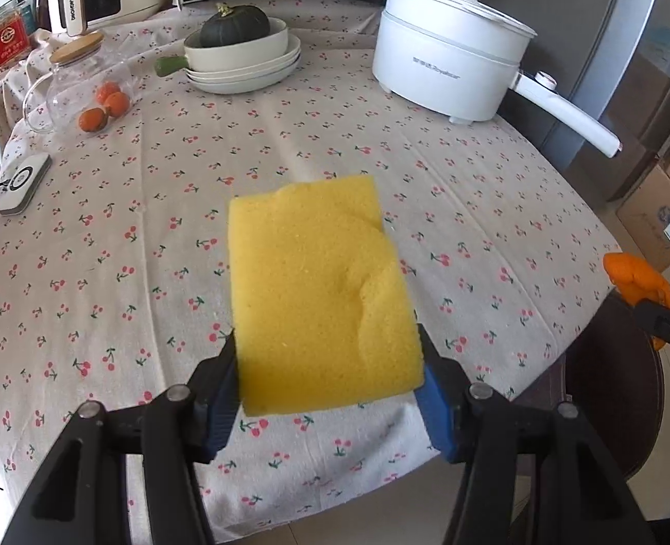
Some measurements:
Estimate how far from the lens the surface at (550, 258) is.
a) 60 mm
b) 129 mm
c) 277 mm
c)
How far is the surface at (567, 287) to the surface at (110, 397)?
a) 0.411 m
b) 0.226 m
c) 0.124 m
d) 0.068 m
a)
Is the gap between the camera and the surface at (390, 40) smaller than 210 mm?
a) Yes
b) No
b)
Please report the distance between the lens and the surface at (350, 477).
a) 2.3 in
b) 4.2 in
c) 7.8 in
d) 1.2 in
c)
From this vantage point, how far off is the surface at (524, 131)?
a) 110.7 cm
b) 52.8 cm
b)
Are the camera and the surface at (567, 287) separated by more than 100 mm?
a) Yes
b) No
a)
